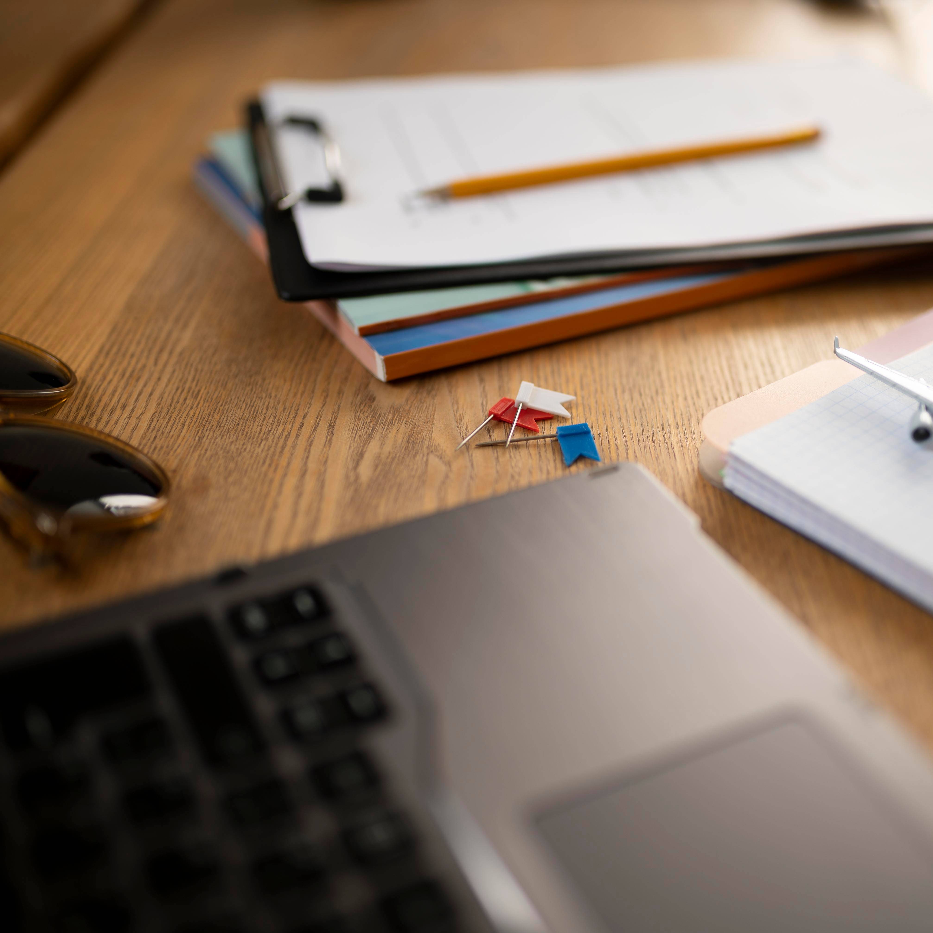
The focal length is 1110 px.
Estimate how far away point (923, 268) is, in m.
0.428
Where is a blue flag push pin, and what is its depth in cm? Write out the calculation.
Pixel: (565, 438)
Opposite edges: (474, 445), (595, 442)
Size in pixels = sqrt((595 - 474)**2 + (445 - 442)**2) = 121 px
Physical size ~ 3.6 cm
Depth = focal length * physical size / size in pixels = 1110 * 3.6 / 121 = 33.0 cm
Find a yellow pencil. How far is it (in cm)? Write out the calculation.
Pixel: (617, 163)
Opposite edges: (423, 194), (819, 132)
Size in pixels = sqrt((819 - 423)**2 + (194 - 132)**2) = 401 px
Physical size ~ 15.9 cm
Depth = focal length * physical size / size in pixels = 1110 * 15.9 / 401 = 44.0 cm
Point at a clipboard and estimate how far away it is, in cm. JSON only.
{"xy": [554, 267], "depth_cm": 38.7}
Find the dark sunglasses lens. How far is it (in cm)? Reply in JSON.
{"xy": [70, 470], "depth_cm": 29.1}
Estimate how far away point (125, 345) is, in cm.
37.3
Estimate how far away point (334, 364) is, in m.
0.368
